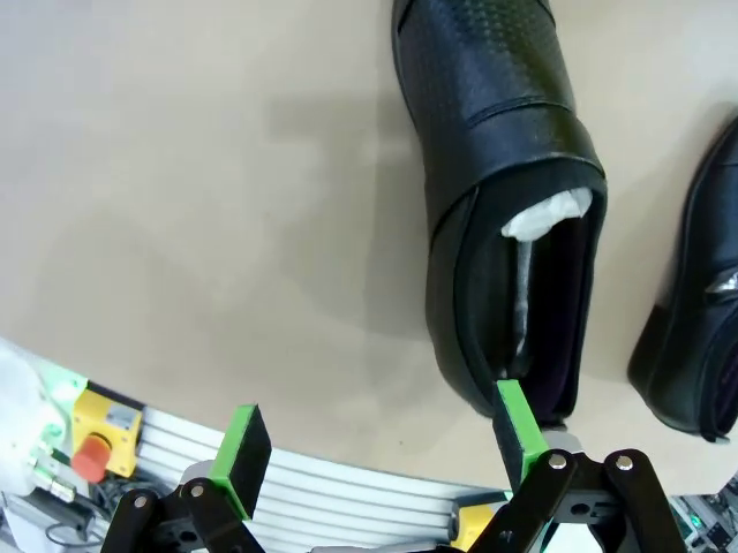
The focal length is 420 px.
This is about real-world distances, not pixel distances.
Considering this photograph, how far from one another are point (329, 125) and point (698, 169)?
0.272m

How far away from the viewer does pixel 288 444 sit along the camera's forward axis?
10.82 inches

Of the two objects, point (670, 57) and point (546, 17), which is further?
point (670, 57)

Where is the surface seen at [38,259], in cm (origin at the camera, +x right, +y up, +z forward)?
(-21.3, 1.5, 20.6)

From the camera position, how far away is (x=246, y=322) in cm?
23.9

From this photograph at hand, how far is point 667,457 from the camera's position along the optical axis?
0.361 metres

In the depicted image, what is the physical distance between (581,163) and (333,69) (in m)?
0.132

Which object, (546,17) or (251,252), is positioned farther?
(251,252)

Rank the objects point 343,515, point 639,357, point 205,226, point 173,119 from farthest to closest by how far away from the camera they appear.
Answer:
point 343,515
point 639,357
point 205,226
point 173,119

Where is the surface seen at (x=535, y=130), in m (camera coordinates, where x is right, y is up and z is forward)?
(0.059, 0.055, 0.138)

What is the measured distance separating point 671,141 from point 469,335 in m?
0.220

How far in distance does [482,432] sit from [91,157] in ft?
1.049

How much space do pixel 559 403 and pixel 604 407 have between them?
0.504 feet

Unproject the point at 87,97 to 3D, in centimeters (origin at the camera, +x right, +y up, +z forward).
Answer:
(-16.0, 10.4, 17.9)

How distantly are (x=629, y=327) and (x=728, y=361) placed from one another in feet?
0.290

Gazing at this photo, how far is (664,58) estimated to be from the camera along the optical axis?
0.688ft

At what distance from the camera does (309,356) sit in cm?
25.2

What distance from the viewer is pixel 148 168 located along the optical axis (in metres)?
0.200

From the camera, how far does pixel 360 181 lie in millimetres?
220

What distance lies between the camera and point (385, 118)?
20.9 cm

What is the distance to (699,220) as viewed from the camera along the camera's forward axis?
0.768 ft

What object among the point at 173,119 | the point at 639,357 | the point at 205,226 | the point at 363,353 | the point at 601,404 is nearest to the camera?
the point at 173,119

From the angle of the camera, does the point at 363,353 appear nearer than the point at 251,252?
No
